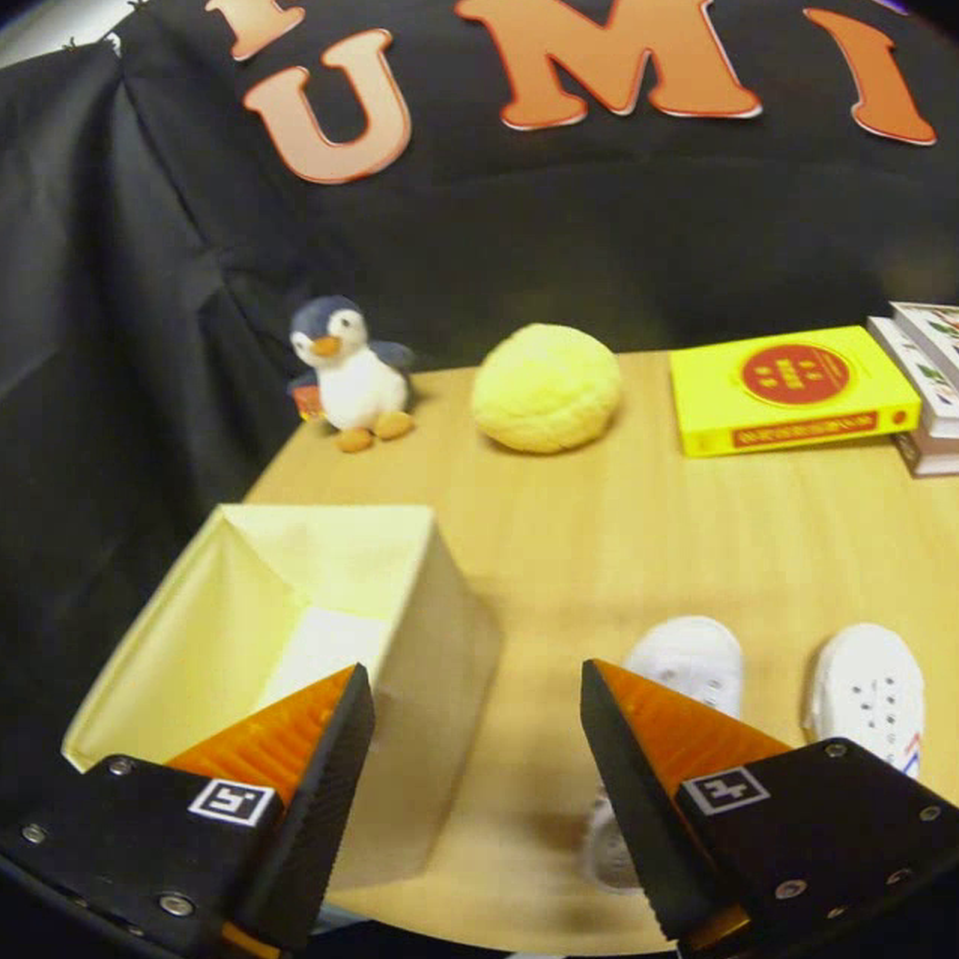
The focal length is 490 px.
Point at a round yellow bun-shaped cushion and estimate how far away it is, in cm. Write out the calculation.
Location: (546, 388)
Opposite edges: (472, 381), (621, 398)
Apparent size = √((621 - 472)² + (398 - 381)²) = 150 px
Physical size ≈ 15.6 cm
Distance = focal length × physical size / apparent size = 490 × 15.6 / 150 = 51.0 cm
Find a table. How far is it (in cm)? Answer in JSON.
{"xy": [767, 541], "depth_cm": 35.6}
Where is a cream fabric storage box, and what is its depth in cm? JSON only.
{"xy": [405, 617], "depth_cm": 22.8}
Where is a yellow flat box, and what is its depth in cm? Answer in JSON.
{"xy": [789, 388], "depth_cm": 41.7}
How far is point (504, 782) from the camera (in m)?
0.272
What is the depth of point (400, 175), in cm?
62.4
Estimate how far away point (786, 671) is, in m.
0.270
